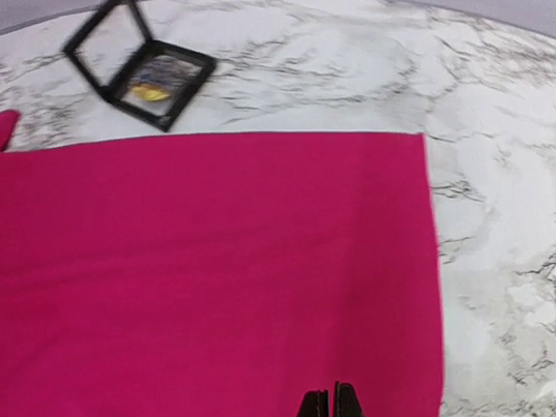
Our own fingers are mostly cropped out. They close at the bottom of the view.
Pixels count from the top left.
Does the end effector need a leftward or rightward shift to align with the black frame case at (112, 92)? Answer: left
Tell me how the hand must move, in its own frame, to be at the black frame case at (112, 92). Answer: left 0.163 m / up 0.078 m / forward 0.205 m
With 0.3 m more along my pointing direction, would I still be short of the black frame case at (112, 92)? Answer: no
